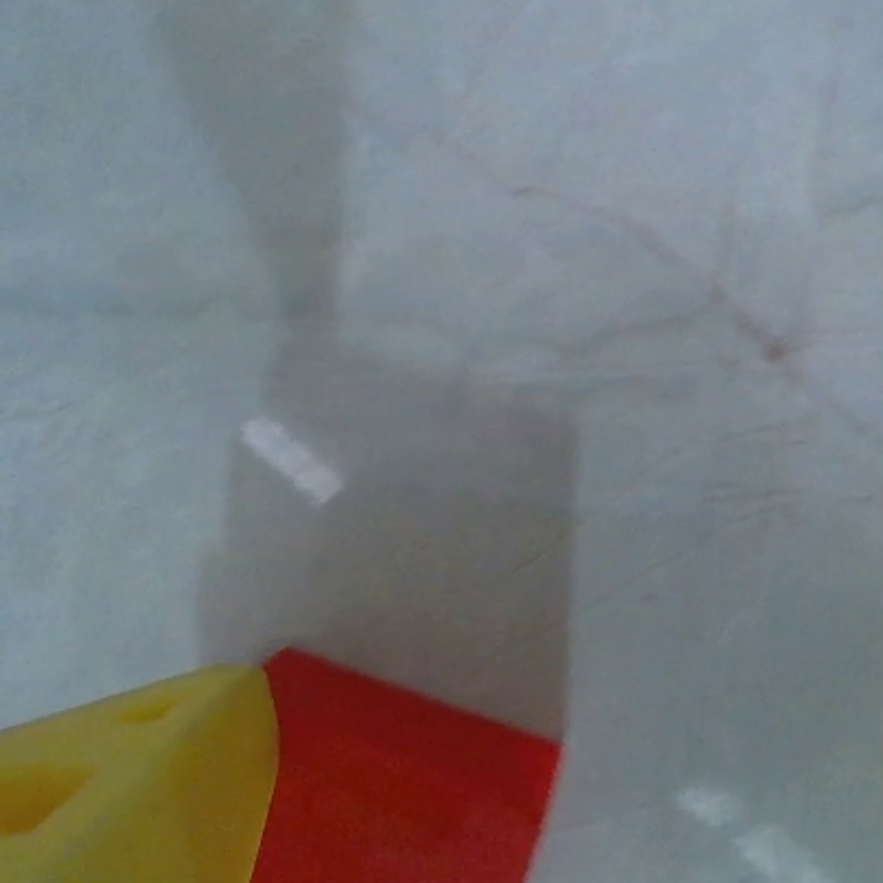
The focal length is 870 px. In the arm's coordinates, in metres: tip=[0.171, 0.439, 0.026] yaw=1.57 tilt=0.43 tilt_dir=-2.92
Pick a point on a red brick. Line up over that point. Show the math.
Red brick: pixel (398, 798)
Where the gripper would land: (590, 662)
Error right in the image ≈ -0.022 m
Error up in the image ≈ -0.015 m
Image right, in the arm's axes = (cos(yaw), sin(yaw)) = (cos(1.57), sin(1.57)) = (0.001, 1.000)
Image up, in the arm's axes = (-sin(yaw), cos(yaw)) = (-1.000, 0.001)
Move = error right * image right + error up * image up = -0.022 * (0.001, 1.000) + (-0.015) * (-1.000, 0.001) = (0.015, -0.022) m
Goal = tip + move = (0.171, 0.439) + (0.015, -0.022) = (0.186, 0.417) m
Distance to move = sqrt(0.015^2 + (-0.022)^2) = 0.027 m
Lined up before the move (within 0.02 m)? 0.027 >= 0.02, so no
